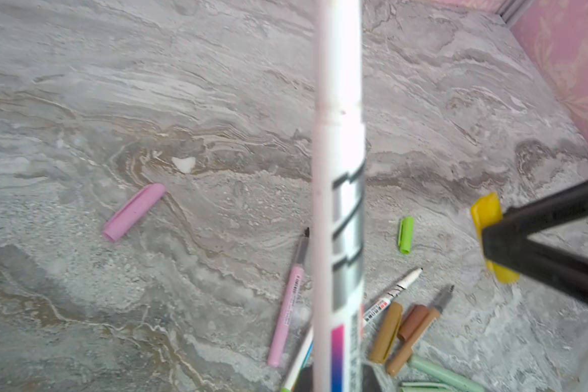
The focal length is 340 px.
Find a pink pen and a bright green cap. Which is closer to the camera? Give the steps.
Pink pen: pixel (294, 286), depth ≈ 30.8 cm
Bright green cap: pixel (408, 221), depth ≈ 39.5 cm
Depths: 30.8 < 39.5
Closer to the camera: pink pen
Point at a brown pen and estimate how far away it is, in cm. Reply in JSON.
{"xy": [444, 298], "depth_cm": 36.8}
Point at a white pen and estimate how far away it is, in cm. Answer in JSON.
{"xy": [337, 128], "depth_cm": 6.0}
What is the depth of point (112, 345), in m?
0.249
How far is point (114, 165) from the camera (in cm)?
30.9
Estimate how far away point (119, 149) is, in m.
0.318
